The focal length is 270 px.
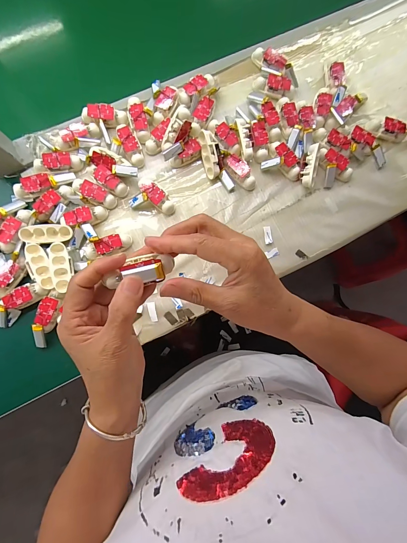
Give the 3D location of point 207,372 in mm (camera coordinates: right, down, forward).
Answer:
(7, 166, 435)

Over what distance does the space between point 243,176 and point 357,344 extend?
0.264m

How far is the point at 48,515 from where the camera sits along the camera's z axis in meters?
0.267

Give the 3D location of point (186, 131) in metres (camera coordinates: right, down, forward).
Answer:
(-0.024, -0.195, 0.371)

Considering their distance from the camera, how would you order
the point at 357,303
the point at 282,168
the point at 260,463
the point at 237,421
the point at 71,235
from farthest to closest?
the point at 357,303, the point at 282,168, the point at 71,235, the point at 237,421, the point at 260,463

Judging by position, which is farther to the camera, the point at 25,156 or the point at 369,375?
the point at 25,156

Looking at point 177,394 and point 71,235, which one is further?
point 177,394

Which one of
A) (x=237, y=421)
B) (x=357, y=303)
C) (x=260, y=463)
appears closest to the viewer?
(x=260, y=463)

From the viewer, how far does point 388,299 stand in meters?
1.319

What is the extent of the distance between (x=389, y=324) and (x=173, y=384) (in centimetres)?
65.2

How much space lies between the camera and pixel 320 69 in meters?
0.424

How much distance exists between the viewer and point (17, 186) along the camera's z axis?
36.0 centimetres

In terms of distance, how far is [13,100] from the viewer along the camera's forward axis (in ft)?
2.150

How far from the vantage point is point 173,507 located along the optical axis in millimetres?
218

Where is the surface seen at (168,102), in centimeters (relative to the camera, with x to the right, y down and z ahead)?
(-5.1, -24.5, 38.4)

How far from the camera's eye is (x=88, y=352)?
21.6cm

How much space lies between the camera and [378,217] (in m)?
0.403

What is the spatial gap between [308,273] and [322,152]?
83.2 cm

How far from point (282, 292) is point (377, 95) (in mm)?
408

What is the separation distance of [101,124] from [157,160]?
0.287 feet

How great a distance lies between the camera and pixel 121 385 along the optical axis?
0.221 m
